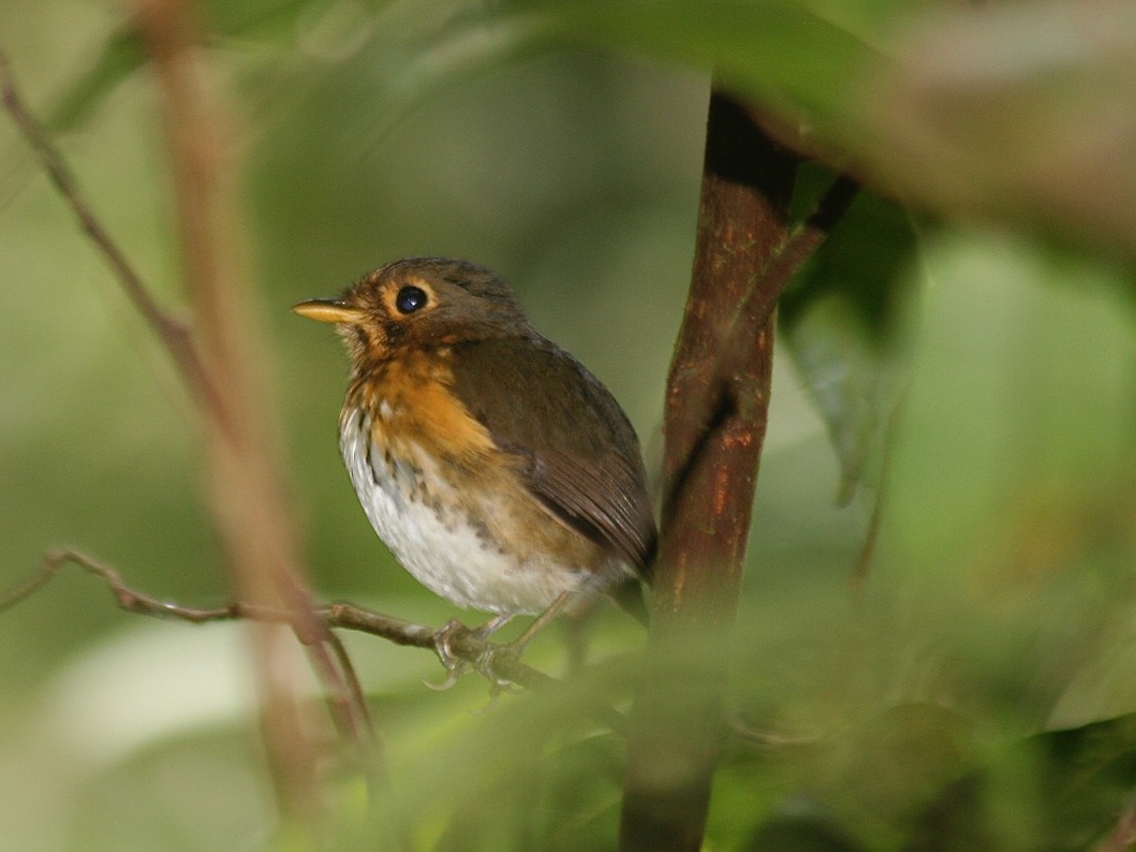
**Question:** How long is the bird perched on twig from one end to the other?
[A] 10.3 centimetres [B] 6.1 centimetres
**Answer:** A

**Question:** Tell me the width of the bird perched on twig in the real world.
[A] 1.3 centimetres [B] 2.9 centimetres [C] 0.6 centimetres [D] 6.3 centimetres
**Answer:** D

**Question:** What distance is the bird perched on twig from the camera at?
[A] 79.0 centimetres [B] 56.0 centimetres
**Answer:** B

